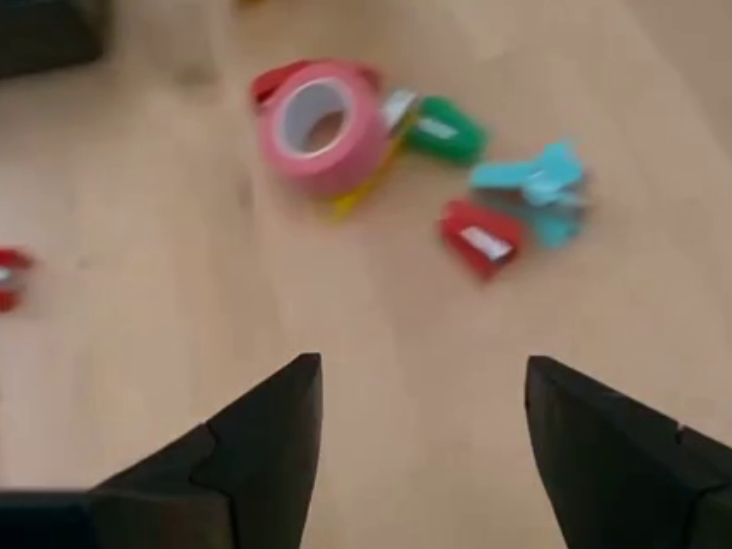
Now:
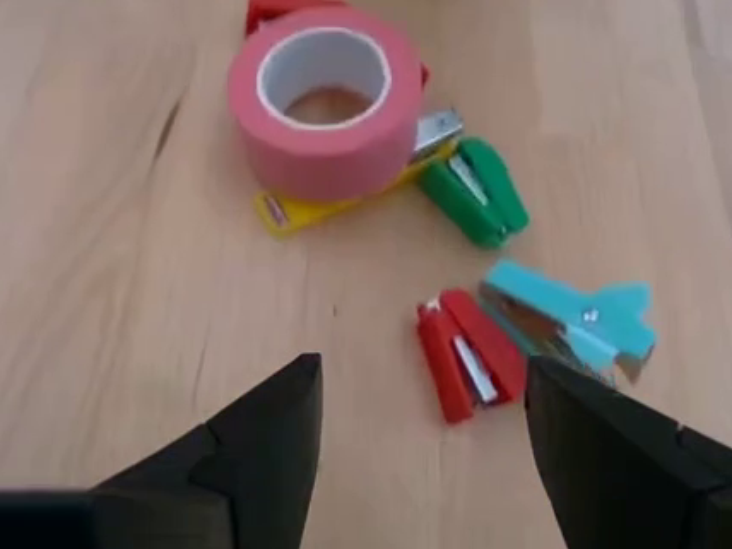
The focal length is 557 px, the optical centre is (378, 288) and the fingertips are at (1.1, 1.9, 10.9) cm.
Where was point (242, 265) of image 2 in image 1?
[326, 252]
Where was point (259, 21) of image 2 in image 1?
[261, 103]
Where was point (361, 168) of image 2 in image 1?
[359, 160]
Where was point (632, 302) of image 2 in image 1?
[562, 151]
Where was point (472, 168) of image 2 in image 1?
[437, 116]
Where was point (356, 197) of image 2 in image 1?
[368, 178]
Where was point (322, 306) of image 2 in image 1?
[380, 250]
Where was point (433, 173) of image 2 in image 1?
[413, 134]
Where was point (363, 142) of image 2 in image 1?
[353, 144]
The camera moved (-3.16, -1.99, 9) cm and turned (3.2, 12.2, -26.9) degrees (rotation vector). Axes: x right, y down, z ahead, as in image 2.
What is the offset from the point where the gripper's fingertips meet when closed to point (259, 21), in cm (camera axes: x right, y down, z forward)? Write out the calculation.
Match in image 1: (261, 103)
Lens distortion: small
With the camera's turn undone = (261, 103) rotated by (-3.2, -12.2, 26.9) degrees = (233, 66)
Shift in y = 66 − 21 = 45 px
Pixels from centre = 66 − 288 = -222 px
Depth = (focal length × move down − pixels from centre × move ahead) ÷ shift = (557 × (-1.99) − (-222) × 9) ÷ 45 = (-1108.43 − (-1998)) ÷ 45 = 889.57 ÷ 45 = 19.8 cm
Right of the camera = (x − centre x) × depth ÷ focal length = (259 − 378) × 19.8 ÷ 557 = -4.2 cm
Down from the camera = (y − centre y) × depth ÷ focal length = (21 − 288) × 19.8 ÷ 557 = -9.5 cm
Offset = (right, down, depth) − fingertips = (-4.2, -9.5, 19.8) − (1.1, 1.9, 10.9) = (-5.3, -11.4, 8.9) cm
Would the fingertips close on that exact spot? no
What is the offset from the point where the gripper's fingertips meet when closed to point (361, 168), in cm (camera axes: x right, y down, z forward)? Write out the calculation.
Match in image 1: (359, 160)
Lens distortion: small
With the camera's turn undone = (359, 160) rotated by (-3.2, -12.2, 26.9) degrees = (297, 167)
Shift in x = 297 − 361 = -64 px
Pixels from centre = 297 − 378 = -81 px
Depth = (focal length × move right − pixels from centre × move ahead) ÷ shift = (557 × (-3.16) − (-81) × 9) ÷ (-64) = (-1760.12 − (-729)) ÷ (-64) = -1031.12 ÷ (-64) = 16.1 cm
Right of the camera = (x − centre x) × depth ÷ focal length = (361 − 378) × 16.1 ÷ 557 = -0.5 cm
Down from the camera = (y − centre y) × depth ÷ focal length = (168 − 288) × 16.1 ÷ 557 = -3.5 cm
Offset = (right, down, depth) − fingertips = (-0.5, -3.5, 16.1) − (1.1, 1.9, 10.9) = (-1.6, -5.4, 5.2) cm
Would the fingertips close on that exact spot? no
